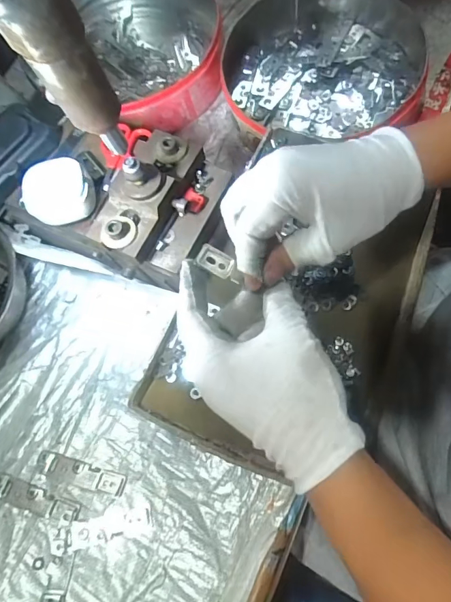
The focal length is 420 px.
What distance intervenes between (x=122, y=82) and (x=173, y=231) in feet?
1.05

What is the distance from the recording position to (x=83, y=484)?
438 mm

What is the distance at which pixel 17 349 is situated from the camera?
49.2cm

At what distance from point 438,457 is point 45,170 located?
40.9 centimetres

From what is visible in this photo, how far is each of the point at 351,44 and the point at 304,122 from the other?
137 millimetres

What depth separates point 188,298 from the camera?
0.28m

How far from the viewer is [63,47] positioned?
23.4 cm

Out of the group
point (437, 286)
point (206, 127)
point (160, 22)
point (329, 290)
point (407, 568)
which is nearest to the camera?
point (407, 568)

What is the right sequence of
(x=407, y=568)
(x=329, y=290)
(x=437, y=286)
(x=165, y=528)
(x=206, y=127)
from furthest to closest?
(x=206, y=127) → (x=437, y=286) → (x=165, y=528) → (x=329, y=290) → (x=407, y=568)

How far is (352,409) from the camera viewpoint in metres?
0.34

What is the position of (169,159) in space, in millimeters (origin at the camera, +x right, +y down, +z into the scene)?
(-46, -129, 389)

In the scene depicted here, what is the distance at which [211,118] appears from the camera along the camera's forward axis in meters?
0.55

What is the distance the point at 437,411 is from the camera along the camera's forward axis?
337mm

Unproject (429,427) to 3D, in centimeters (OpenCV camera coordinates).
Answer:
(17.7, 10.8, 34.7)

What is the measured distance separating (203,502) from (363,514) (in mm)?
204

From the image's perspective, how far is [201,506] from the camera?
0.41m

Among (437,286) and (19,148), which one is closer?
(19,148)

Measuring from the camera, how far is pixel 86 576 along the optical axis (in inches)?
16.29

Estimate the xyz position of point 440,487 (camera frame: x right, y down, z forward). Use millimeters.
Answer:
(169, 144, 314)

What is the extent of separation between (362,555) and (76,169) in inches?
14.32

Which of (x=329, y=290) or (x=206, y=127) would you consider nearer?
(x=329, y=290)

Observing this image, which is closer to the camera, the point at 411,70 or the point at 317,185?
the point at 317,185

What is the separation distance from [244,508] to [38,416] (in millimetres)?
225
